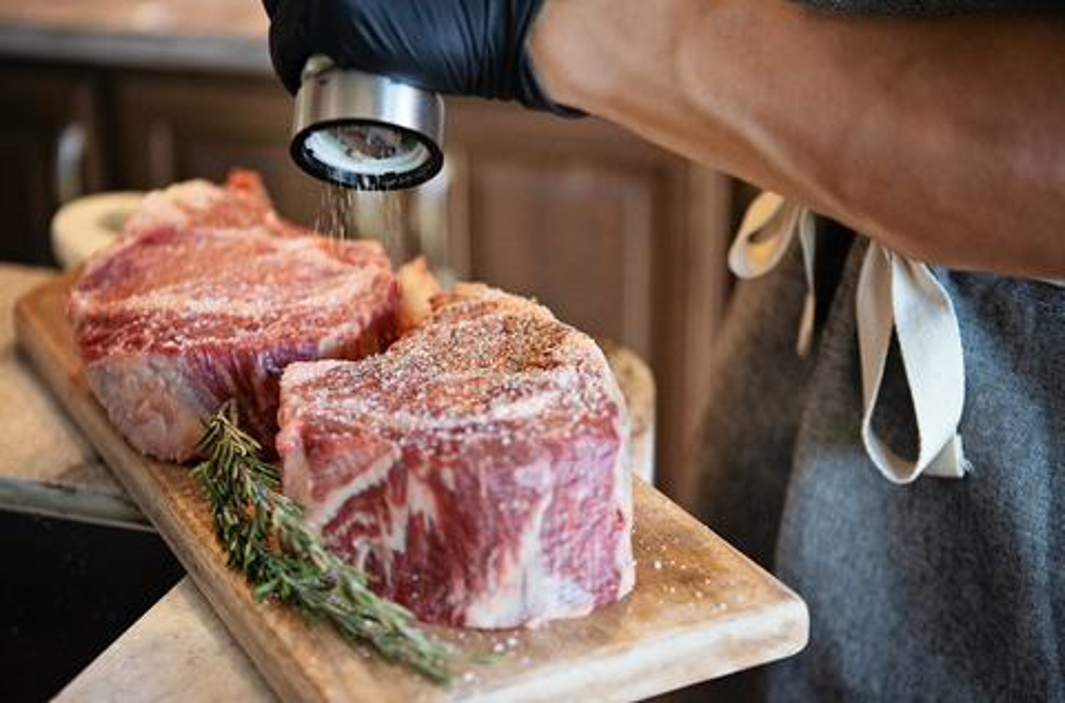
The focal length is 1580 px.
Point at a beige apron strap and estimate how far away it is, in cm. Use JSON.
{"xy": [877, 322], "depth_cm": 65.2}
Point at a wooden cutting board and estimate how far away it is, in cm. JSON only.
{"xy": [542, 666], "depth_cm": 51.5}
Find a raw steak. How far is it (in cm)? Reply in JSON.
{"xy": [469, 466], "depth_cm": 52.0}
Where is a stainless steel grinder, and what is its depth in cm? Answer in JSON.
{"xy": [364, 129], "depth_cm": 59.0}
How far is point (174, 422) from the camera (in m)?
0.623
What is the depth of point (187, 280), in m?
0.685
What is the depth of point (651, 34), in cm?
56.2
